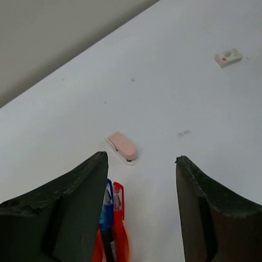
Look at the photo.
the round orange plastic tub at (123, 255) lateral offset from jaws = 0.03 m to the left.
